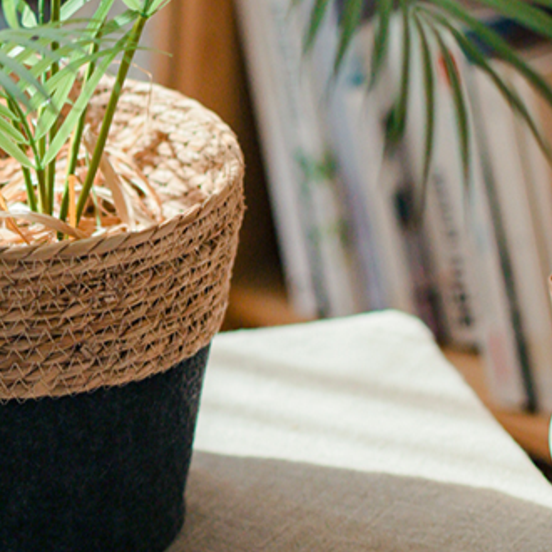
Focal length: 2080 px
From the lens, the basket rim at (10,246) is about 82.0cm away.
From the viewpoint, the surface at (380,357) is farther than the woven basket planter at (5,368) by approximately 22.8cm.
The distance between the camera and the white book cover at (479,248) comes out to 133.4cm.
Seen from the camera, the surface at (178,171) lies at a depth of 95.8cm.
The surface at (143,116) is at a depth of 99.2cm.
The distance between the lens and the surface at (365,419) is 101.6cm.
